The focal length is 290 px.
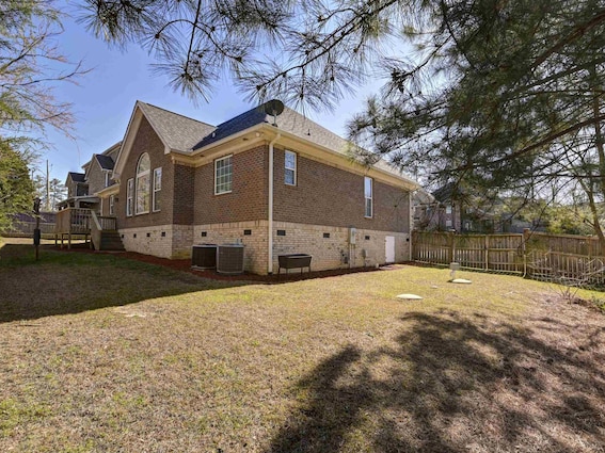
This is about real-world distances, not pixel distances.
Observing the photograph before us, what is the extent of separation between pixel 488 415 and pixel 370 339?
1625 millimetres

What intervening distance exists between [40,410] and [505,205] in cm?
519

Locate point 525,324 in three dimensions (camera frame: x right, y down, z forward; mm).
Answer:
(4169, 1842, 5660)

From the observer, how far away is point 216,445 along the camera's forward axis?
2.04m

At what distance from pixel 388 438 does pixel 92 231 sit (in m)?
16.9

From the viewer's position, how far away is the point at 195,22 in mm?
2731

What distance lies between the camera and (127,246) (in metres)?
14.8

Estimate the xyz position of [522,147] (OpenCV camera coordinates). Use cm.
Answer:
(240, -87, 330)

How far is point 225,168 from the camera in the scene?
11.1 meters

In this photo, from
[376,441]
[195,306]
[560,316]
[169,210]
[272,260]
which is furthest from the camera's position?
[169,210]

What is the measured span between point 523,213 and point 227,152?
939 cm

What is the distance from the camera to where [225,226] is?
10824 millimetres

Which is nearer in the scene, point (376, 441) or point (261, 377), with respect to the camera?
point (376, 441)

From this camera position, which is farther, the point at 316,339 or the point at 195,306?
the point at 195,306

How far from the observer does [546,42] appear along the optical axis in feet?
8.95

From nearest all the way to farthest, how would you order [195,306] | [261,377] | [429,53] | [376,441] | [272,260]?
1. [376,441]
2. [261,377]
3. [429,53]
4. [195,306]
5. [272,260]

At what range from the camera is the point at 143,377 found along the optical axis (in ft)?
9.30

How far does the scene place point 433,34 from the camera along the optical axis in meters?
3.26

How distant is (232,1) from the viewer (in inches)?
107

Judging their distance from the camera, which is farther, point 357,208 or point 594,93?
point 357,208

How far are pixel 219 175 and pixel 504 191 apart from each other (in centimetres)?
986

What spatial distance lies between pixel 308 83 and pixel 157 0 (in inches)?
65.3

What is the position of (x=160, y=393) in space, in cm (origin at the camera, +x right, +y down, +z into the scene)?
(-129, 152, 258)
